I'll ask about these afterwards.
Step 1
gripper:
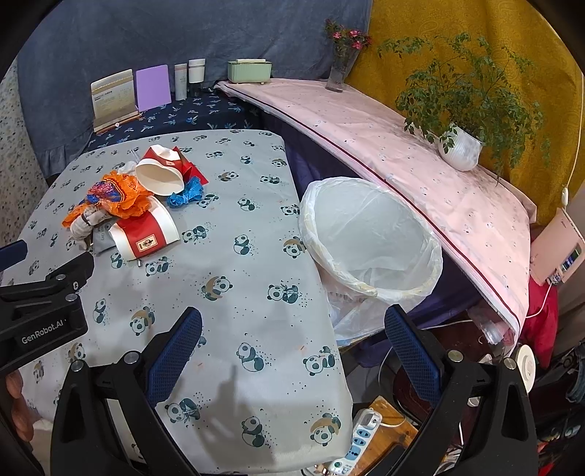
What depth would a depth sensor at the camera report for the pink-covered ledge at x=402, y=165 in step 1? The depth is 479 mm.
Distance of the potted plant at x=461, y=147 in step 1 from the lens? Approximately 520 mm.
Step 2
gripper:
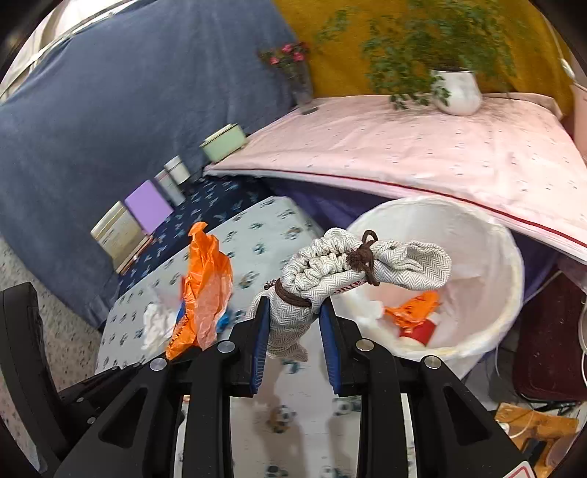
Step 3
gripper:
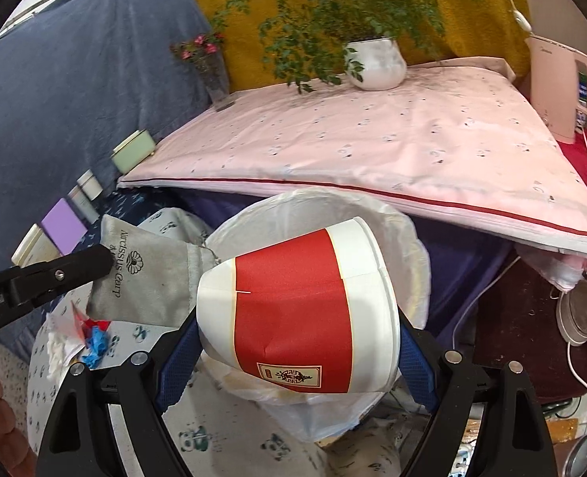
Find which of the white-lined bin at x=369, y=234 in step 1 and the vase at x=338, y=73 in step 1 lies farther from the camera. It's the vase.
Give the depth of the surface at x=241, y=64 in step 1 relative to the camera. The camera is 728 mm from the surface at x=241, y=64 in step 1.
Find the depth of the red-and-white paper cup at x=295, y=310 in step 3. I'd say 96 mm.
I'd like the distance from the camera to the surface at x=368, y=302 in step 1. Looks like 283 mm.
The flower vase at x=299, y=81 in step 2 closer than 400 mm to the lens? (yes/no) no
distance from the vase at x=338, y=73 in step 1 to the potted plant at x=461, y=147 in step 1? It comes to 772 mm.
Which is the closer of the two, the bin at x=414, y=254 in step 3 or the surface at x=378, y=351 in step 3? The surface at x=378, y=351 in step 3 sits closer.
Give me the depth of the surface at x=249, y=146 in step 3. Around 442 mm.
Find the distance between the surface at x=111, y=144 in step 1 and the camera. It's 510 mm away.
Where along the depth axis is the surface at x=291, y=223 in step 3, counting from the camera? Maybe 339 mm.
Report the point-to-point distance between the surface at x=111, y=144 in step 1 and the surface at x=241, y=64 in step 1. Approximately 622 mm.
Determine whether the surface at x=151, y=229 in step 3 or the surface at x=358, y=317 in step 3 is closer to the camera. The nearer one is the surface at x=358, y=317 in step 3.
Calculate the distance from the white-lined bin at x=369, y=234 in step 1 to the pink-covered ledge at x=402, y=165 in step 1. About 192 mm.
